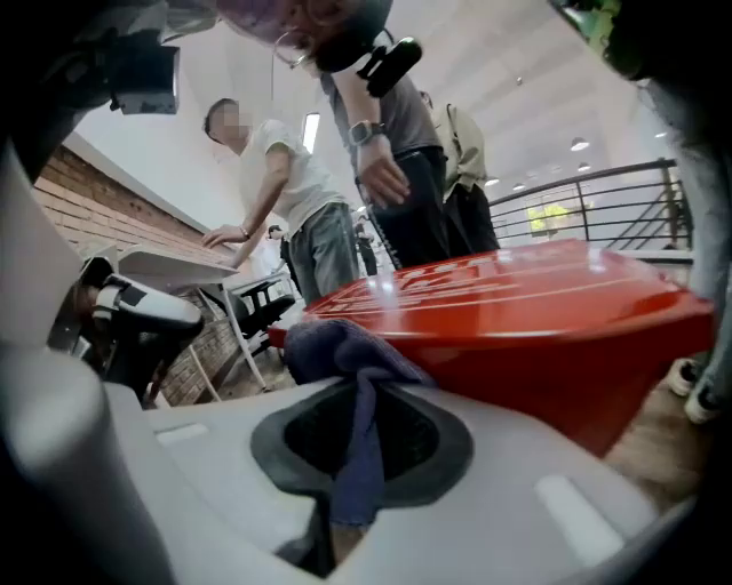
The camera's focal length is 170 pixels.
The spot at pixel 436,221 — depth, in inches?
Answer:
16 in.
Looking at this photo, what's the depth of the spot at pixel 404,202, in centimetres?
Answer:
40 cm.
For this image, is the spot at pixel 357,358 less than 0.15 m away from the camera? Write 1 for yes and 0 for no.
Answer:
1
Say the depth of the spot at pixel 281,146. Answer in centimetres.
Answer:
53 cm.
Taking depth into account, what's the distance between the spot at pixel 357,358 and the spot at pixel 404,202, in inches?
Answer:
16 in.
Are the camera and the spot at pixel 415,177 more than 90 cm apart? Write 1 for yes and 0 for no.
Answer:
0
